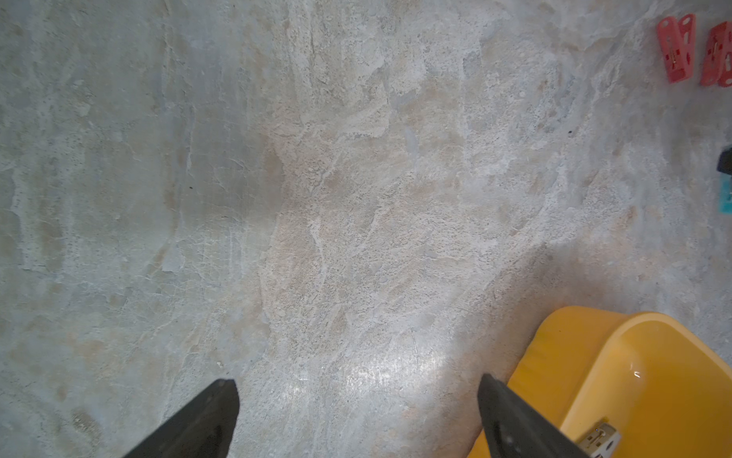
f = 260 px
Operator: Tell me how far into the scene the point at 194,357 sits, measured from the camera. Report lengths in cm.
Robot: 18.9
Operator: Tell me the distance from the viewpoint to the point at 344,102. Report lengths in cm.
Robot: 20.6
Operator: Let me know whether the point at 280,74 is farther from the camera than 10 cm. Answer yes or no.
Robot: yes
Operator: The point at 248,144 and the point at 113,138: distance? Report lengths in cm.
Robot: 8.6
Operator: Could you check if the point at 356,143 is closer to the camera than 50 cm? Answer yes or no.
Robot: yes
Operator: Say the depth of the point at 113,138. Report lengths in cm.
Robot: 17.7
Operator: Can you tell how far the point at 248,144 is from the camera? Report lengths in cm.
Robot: 19.3
